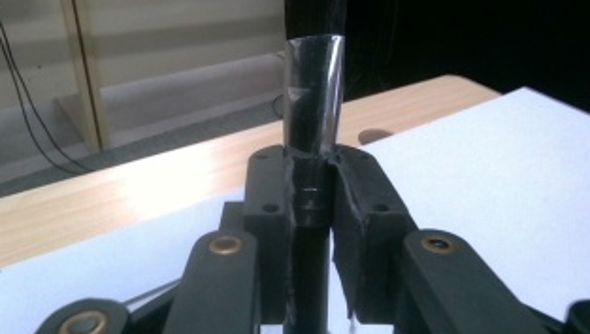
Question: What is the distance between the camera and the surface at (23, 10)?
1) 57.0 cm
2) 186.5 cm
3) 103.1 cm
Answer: 3

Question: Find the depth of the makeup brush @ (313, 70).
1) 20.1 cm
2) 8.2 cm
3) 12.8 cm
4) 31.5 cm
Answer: 2

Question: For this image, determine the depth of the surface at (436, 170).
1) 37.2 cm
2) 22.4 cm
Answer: 1

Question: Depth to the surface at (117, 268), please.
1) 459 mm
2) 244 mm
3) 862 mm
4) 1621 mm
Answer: 2

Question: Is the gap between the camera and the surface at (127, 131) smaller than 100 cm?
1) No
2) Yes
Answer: 1

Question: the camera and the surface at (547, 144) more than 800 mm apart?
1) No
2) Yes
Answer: 1

